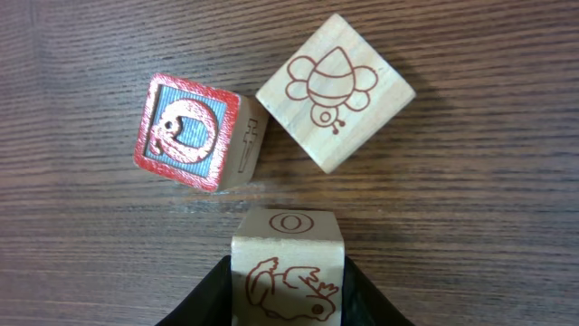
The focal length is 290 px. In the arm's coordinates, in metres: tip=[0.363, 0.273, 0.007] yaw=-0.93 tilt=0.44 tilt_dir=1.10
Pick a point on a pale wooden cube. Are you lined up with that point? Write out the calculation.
Pale wooden cube: at (336, 91)
Where the gripper would land: (285, 270)
Offset right in the picture: about 0.016 m
Offset up in the picture: about 0.054 m
Picture right, in the arm's axes = (cos(yaw), sin(yaw)) = (cos(-0.93), sin(-0.93)) = (0.598, -0.802)
Picture up, in the arm's axes = (-sin(yaw), cos(yaw)) = (0.802, 0.598)
Move = offset right * picture right + offset up * picture up = 0.016 * (0.598, -0.802) + 0.054 * (0.802, 0.598) = (0.053, 0.019) m
New position = tip + move = (0.363, 0.273) + (0.053, 0.019) = (0.416, 0.292) m
Length of the move = sqrt(0.053^2 + 0.019^2) = 0.056 m
Lined up (within 0.02 m)? 0.056 >= 0.02, so no
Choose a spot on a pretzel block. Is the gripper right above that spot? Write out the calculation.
Pretzel block: at (204, 123)
Where the gripper would land: (285, 270)
Offset right in the picture: about -0.022 m
Offset up in the picture: about 0.046 m
Picture right, in the arm's axes = (cos(yaw), sin(yaw)) = (cos(-0.93), sin(-0.93)) = (0.598, -0.802)
Picture up, in the arm's axes = (-sin(yaw), cos(yaw)) = (0.802, 0.598)
Move = offset right * picture right + offset up * picture up = -0.022 * (0.598, -0.802) + 0.046 * (0.802, 0.598) = (0.024, 0.045) m
New position = tip + move = (0.363, 0.273) + (0.024, 0.045) = (0.387, 0.318) m
Length of the move = sqrt(0.024^2 + 0.045^2) = 0.051 m
Lined up (within 0.02 m)? 0.051 >= 0.02, so no
